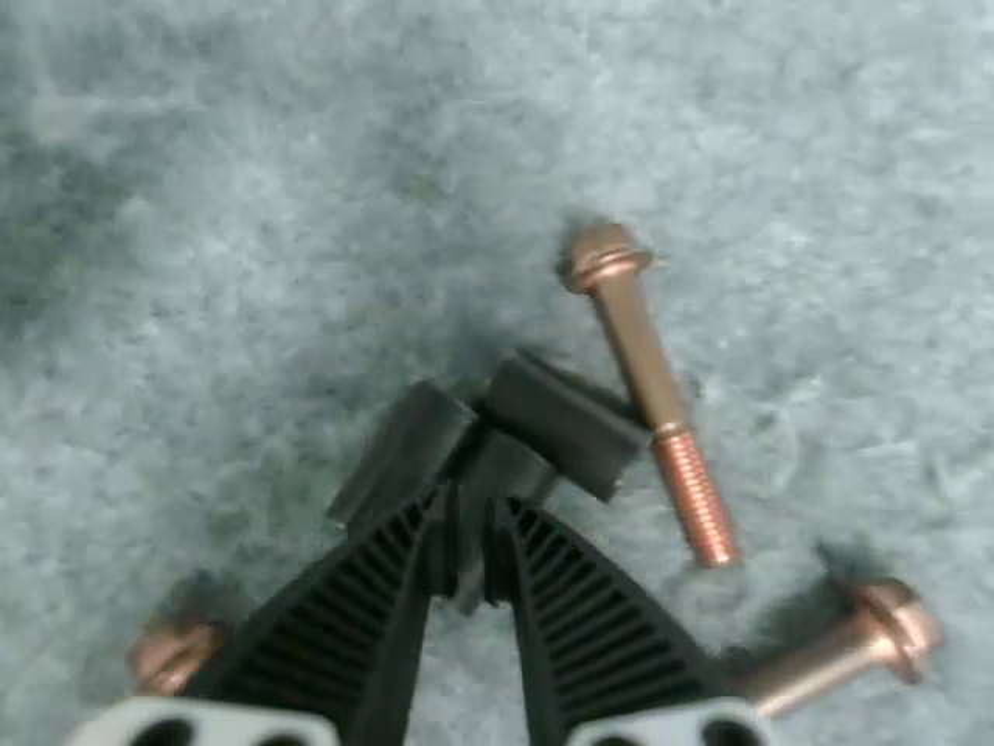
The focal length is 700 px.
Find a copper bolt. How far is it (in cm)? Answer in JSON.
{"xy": [606, 260], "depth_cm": 14.9}
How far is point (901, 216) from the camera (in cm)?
16.5
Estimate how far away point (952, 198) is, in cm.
16.6
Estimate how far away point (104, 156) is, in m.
0.177
